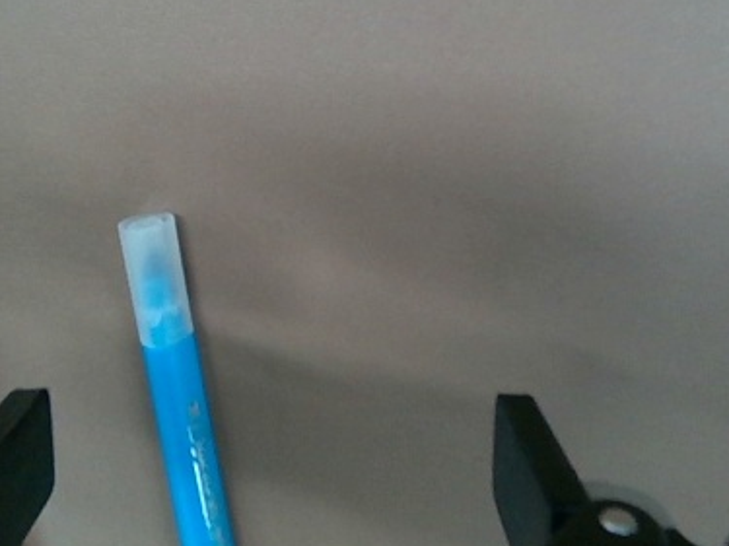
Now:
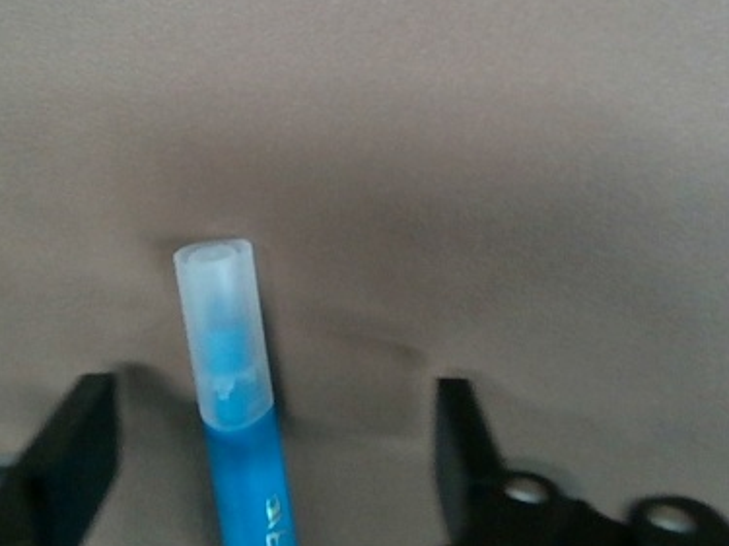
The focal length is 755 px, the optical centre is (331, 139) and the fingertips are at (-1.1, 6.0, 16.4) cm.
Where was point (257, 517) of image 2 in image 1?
[181, 413]
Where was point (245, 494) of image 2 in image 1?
[172, 396]
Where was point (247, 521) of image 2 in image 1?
[175, 417]
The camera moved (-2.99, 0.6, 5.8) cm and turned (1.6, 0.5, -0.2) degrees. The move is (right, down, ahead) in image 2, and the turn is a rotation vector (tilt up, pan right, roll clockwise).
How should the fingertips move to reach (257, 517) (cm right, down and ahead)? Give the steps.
In image 1: (181, 413)
Lens distortion: small
With the camera's turn undone = (181, 413) rotated by (-1.6, -0.5, 0.2) degrees = (171, 437)
Shift in x = 171 - 257 = -86 px
Pixels from centre = 171 - 331 = -160 px
Depth = (focal length × move right - pixels from centre × move ahead) / shift = (755 × (-2.99) - (-160) × 5.8) / (-86) = (-2257.45 - (-928)) / (-86) = -1329.45 / (-86) = 15.5 cm
Right of the camera = (x - centre x) × depth / focal length = (257 - 331) × 15.5 / 755 = -1.5 cm
Down from the camera = (y - centre y) × depth / focal length = (517 - 139) × 15.5 / 755 = 7.8 cm
From the fingertips = (right, down, depth) - fingertips = (-1.5, 7.8, 15.5) - (-1.1, 6.0, 16.4) = (-0.4, 1.8, -0.9) cm
Would closing now pinch that exact spot? maybe
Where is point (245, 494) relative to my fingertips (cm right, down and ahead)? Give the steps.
In image 1: (172, 396)
Lens distortion: small
With the camera's turn undone = (172, 396) rotated by (-1.6, -0.5, 0.2) degrees = (163, 420)
Shift in x = 163 - 245 = -82 px
Pixels from centre = 163 - 331 = -168 px
Depth = (focal length × move right - pixels from centre × move ahead) / shift = (755 × (-2.99) - (-168) × 5.8) / (-82) = (-2257.45 - (-974.4)) / (-82) = -1283.05 / (-82) = 15.6 cm
Right of the camera = (x - centre x) × depth / focal length = (245 - 331) × 15.6 / 755 = -1.8 cm
Down from the camera = (y - centre y) × depth / focal length = (494 - 139) × 15.6 / 755 = 7.3 cm
From the fingertips = (right, down, depth) - fingertips = (-1.8, 7.3, 15.6) - (-1.1, 6.0, 16.4) = (-0.7, 1.3, -0.8) cm
Would closing now pinch that exact spot? maybe
